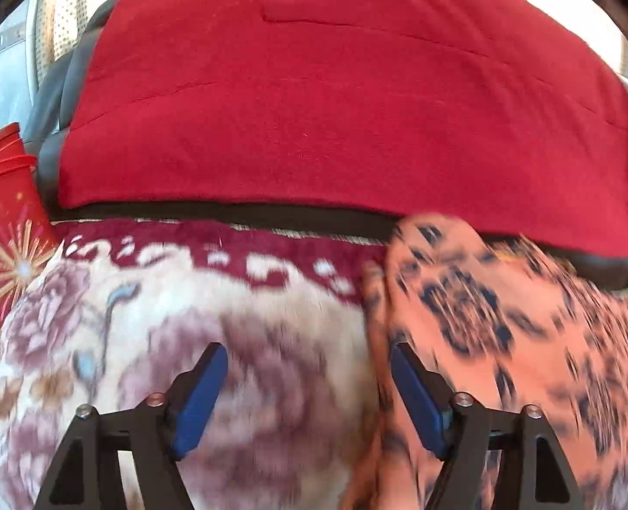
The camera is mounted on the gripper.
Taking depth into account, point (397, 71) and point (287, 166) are 17.6 cm apart.
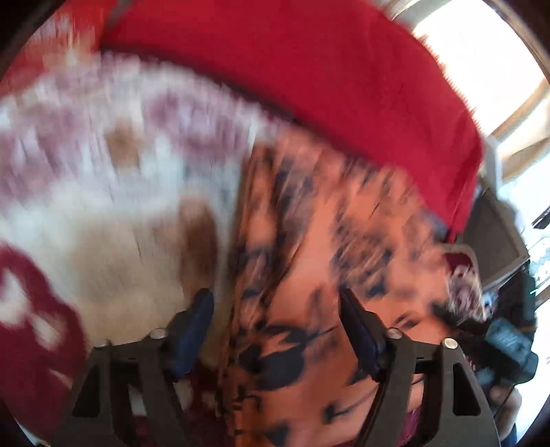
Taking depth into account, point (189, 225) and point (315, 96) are 34.4 cm apart.
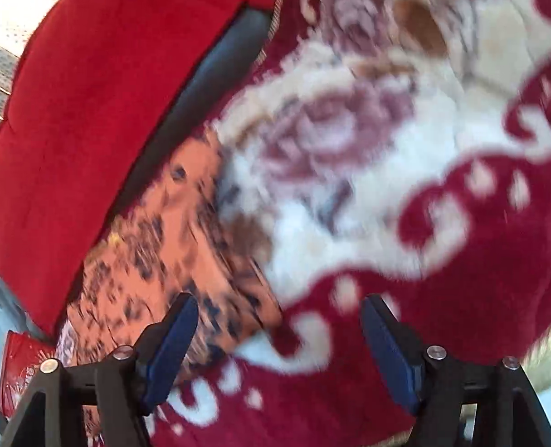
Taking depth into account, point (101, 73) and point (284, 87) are 40.8 cm apart.
